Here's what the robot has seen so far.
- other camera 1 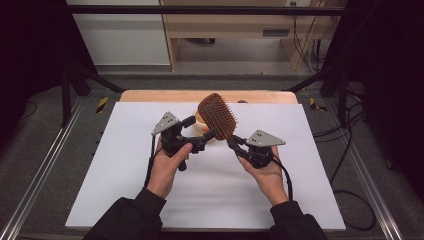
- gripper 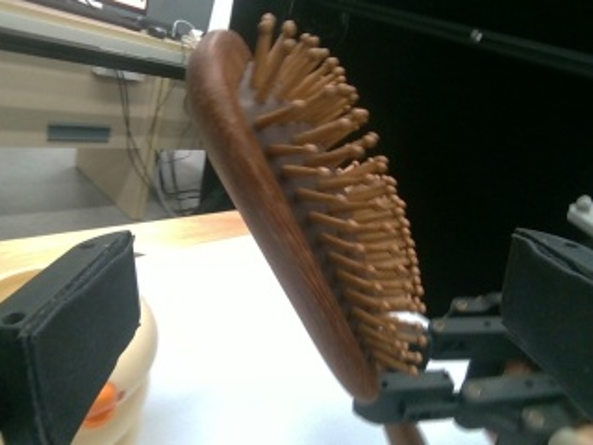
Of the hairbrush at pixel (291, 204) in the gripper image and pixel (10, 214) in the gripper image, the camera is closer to the hairbrush at pixel (291, 204) in the gripper image.
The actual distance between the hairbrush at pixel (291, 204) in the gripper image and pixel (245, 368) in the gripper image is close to 0.265 m.
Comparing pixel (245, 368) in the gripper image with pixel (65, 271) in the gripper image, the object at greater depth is pixel (245, 368) in the gripper image.
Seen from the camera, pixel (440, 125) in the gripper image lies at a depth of 1.189 m.
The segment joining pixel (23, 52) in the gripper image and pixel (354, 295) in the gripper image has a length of 1.040 m.
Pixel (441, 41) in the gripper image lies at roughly 1.143 m from the camera.
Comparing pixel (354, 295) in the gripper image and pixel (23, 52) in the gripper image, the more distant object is pixel (23, 52) in the gripper image.
